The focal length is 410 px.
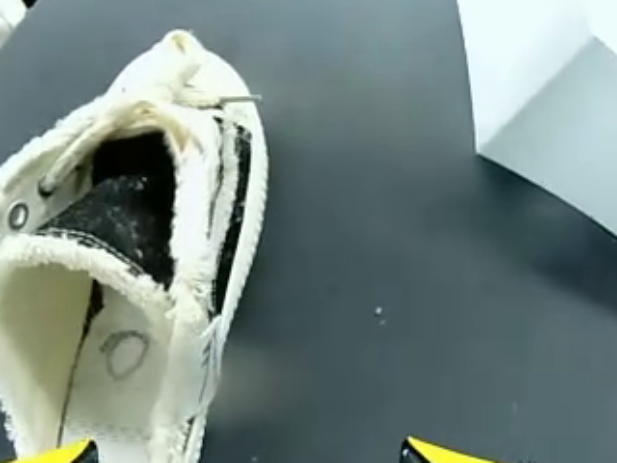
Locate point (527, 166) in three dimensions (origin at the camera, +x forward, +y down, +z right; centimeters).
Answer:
(28.5, -5.7, 17.1)

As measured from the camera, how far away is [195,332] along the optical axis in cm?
11.3

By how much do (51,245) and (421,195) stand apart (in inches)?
8.72

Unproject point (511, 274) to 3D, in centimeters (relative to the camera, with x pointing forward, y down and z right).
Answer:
(25.9, 2.4, 14.3)

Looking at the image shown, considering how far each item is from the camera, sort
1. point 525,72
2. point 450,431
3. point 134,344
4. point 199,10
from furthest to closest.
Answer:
point 199,10, point 525,72, point 450,431, point 134,344

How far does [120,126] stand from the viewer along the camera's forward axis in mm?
144

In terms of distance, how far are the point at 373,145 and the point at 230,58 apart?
0.116m

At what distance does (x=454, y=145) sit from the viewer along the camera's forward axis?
288 mm

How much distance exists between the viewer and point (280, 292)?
0.214 m

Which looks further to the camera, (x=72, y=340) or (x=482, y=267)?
(x=482, y=267)

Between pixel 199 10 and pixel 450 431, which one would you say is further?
pixel 199 10

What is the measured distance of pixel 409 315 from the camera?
0.228 metres

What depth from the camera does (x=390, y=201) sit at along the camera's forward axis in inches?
9.98

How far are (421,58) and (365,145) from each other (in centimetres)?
12.3

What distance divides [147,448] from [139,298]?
99mm

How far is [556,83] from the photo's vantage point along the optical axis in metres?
0.209

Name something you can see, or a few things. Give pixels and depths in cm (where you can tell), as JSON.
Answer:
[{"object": "shoe", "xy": [126, 332], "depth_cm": 17.7}, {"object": "white box", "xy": [598, 137]}]

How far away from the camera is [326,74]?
283 millimetres
